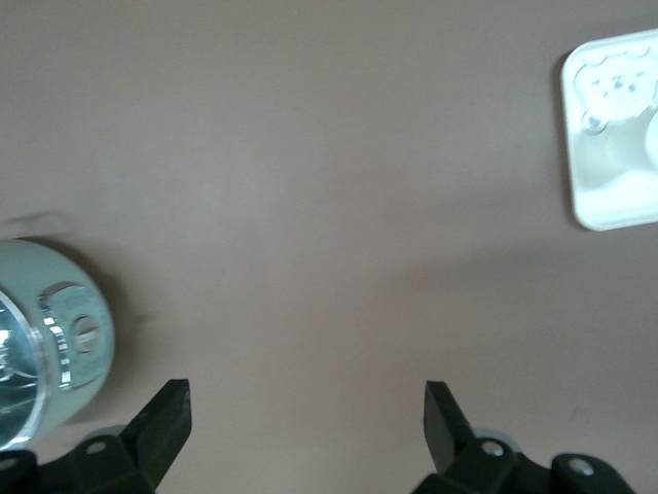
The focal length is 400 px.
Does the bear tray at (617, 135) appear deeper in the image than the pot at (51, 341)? yes
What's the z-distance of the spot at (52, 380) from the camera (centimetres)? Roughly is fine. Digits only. 41
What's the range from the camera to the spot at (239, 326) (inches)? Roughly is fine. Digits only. 21
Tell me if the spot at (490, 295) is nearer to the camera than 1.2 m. yes
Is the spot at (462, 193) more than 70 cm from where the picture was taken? no
